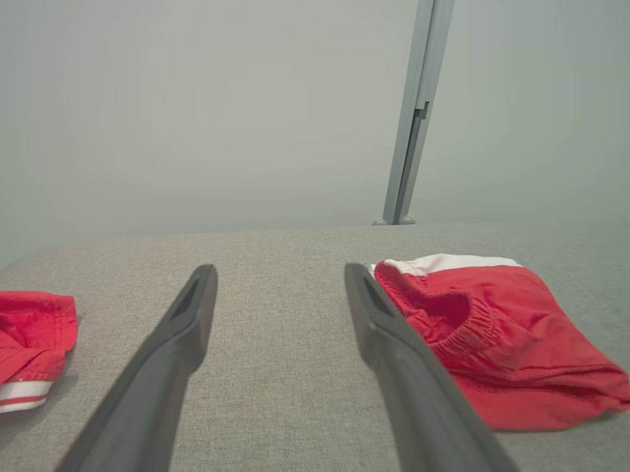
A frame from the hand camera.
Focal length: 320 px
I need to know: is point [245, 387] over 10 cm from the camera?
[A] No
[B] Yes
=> B
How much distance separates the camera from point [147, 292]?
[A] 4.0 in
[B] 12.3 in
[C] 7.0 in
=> B
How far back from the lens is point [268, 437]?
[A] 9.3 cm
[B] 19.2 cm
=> B
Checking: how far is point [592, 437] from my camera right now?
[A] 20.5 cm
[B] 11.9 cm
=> A
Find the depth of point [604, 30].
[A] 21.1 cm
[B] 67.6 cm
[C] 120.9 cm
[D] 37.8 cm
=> B
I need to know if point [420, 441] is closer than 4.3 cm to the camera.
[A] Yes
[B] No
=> B
